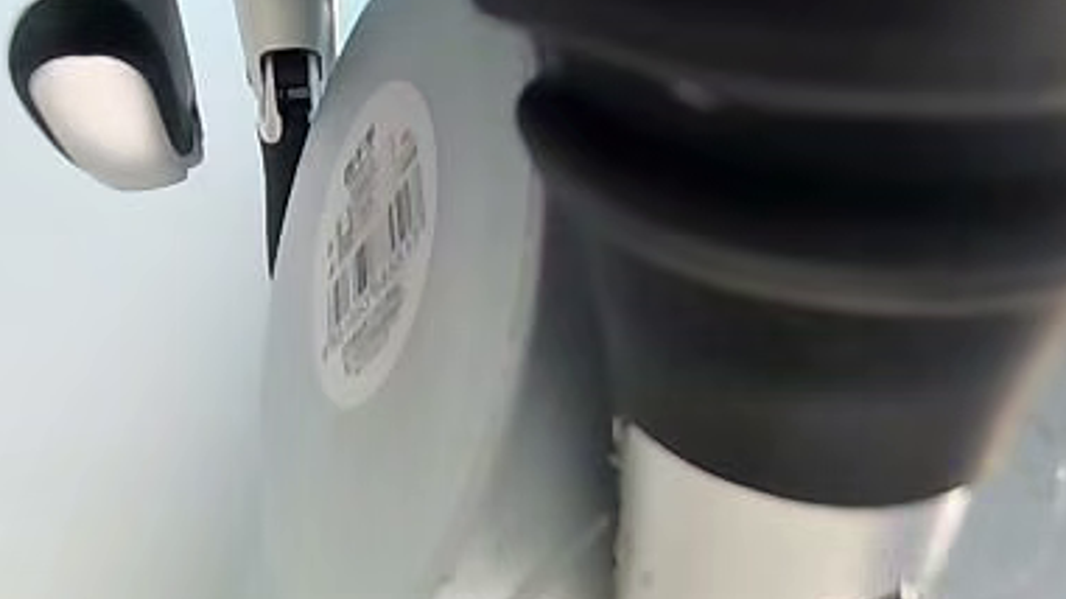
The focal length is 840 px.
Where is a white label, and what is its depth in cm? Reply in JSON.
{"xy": [376, 225], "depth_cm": 10.2}
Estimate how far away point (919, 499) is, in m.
0.062
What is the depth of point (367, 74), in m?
0.114
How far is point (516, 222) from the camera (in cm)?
7.4
